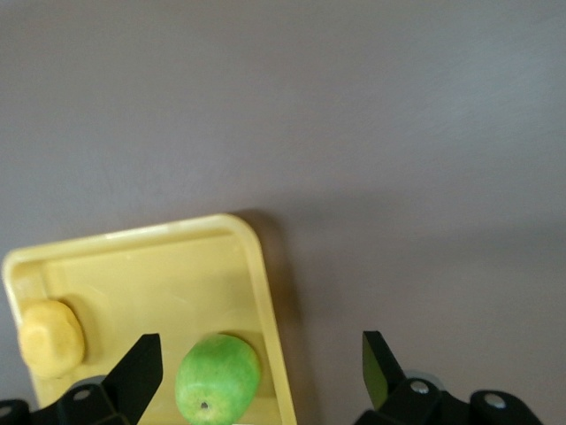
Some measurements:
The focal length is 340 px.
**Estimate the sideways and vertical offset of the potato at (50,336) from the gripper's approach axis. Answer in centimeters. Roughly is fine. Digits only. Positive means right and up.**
(-24, -10)

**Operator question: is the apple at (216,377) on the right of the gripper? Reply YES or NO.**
NO

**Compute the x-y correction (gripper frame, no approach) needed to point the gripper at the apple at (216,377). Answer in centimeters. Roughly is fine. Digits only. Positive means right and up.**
(-5, -10)

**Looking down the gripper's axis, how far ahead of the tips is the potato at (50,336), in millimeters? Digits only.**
197

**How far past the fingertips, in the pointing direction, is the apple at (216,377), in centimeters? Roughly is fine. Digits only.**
13

